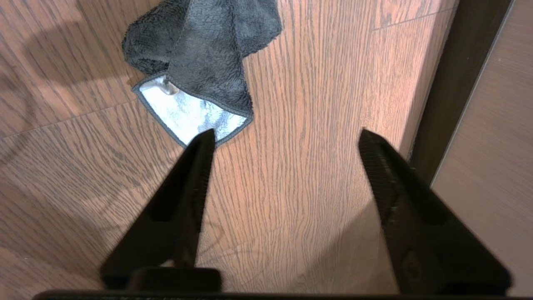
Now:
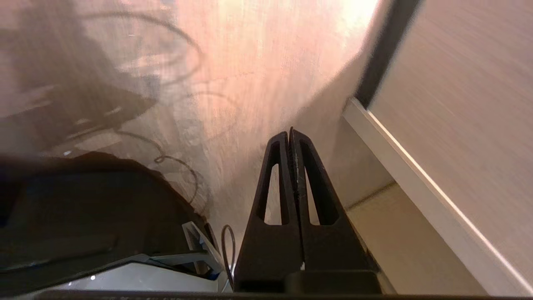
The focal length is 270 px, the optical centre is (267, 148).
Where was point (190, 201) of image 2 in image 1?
out of view
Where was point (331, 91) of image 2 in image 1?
[365, 215]
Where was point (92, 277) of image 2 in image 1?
out of view
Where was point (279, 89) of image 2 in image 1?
[309, 230]
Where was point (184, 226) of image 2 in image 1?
out of view
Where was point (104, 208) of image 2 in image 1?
out of view
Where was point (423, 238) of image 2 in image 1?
out of view
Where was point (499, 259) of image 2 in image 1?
out of view
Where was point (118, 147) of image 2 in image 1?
out of view
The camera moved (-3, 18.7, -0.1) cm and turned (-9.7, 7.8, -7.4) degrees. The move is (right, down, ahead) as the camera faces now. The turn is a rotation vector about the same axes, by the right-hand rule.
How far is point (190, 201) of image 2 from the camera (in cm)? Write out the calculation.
In image 1: out of view, so can't triangulate
Depth ≈ 69.3 cm
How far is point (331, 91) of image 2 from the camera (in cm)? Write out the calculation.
In image 1: (365, 215)
Lens distortion: small
Without the rotation = (365, 215) rotated by (9.7, -7.8, 7.4) degrees = (317, 175)
Disparity in y = 175 - 91 = 84 px
Pixels from centre = 175 - 148 = 27 px
Depth = (focal length · move down - pixels from centre · move ahead) / disparity = (270 · 18.7 - 27 · (-0.1)) / 84 = (5049 - (-2.7)) / 84 = 5051.7 / 84 = 60.1 cm
